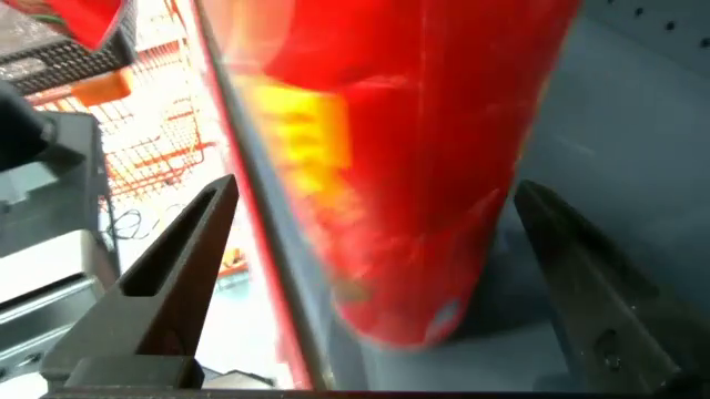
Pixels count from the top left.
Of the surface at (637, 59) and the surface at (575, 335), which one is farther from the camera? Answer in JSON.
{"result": "surface at (637, 59)"}
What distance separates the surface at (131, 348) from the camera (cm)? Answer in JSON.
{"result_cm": 6.5}
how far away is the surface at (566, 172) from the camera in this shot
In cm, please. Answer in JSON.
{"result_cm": 22.1}
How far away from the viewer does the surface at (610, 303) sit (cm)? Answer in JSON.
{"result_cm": 7.7}
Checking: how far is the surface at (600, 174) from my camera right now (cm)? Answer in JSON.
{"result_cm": 21.7}
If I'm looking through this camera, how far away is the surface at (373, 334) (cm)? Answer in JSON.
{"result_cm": 15.0}
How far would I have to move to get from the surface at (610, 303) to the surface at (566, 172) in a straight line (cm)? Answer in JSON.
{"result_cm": 16.6}
